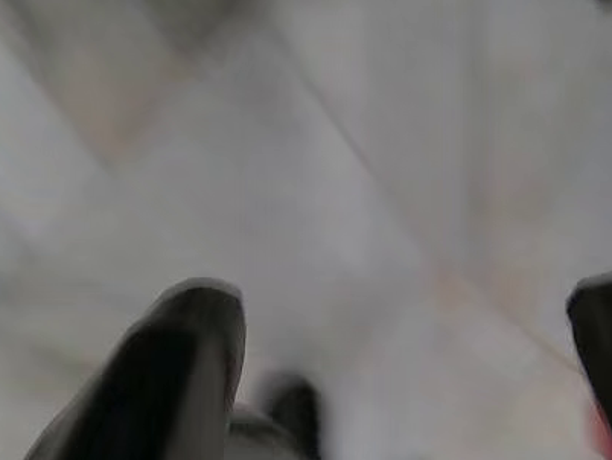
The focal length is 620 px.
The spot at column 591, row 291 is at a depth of 9.6 cm.
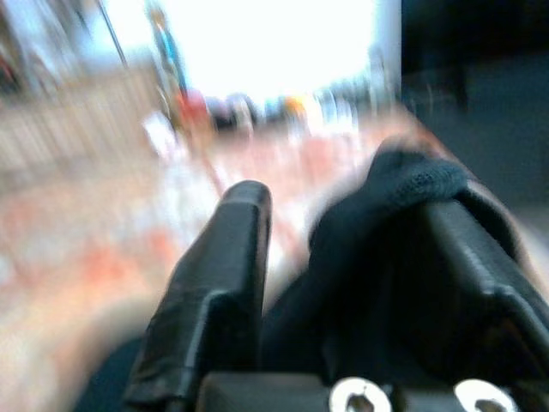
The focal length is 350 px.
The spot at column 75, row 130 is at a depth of 83.7 cm.
